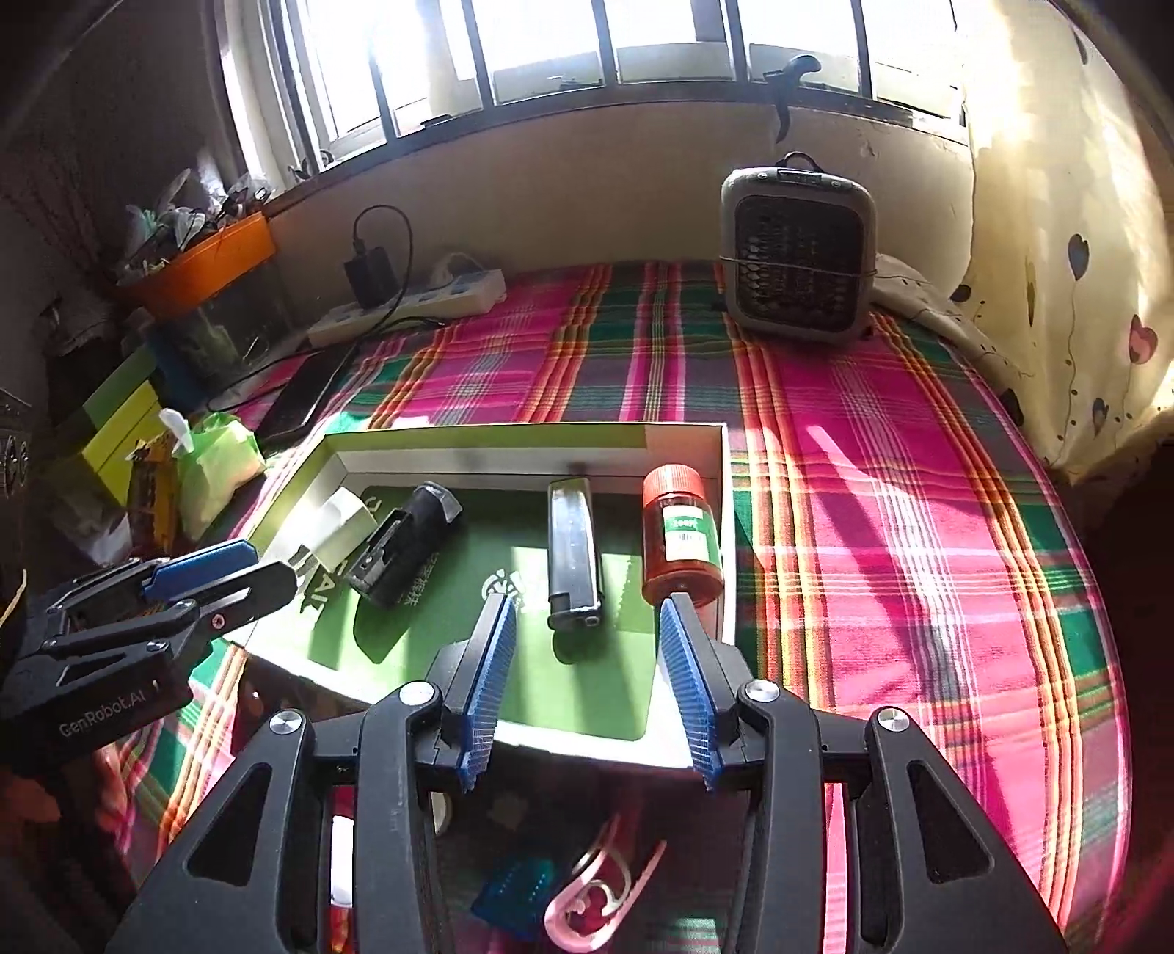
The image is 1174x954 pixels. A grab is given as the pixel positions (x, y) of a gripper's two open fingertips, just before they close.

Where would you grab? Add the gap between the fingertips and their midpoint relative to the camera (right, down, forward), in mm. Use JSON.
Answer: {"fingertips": [[589, 806], [602, 732]], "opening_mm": 27, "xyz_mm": [4, 91, 130]}

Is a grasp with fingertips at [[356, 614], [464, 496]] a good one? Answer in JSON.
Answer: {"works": true}

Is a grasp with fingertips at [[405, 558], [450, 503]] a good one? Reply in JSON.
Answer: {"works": false, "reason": "finger_hits_object"}

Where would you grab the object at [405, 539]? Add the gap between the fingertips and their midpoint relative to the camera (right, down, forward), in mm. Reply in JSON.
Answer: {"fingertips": [[357, 610], [461, 498]], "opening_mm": 81, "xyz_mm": [-86, 29, 212]}

